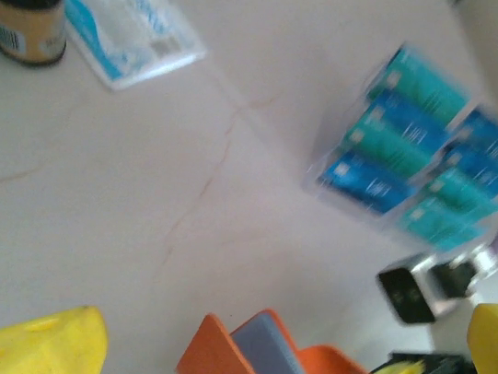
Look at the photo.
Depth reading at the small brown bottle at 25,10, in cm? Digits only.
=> 22.0
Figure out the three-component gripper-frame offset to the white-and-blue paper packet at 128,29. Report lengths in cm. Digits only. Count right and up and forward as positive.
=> [-13.5, +6.2, +27.0]
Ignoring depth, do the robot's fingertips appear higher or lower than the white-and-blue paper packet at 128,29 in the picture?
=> lower
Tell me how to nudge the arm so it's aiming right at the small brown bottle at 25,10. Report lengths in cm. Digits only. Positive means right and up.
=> [-16.0, +7.5]
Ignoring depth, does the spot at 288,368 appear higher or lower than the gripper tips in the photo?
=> lower
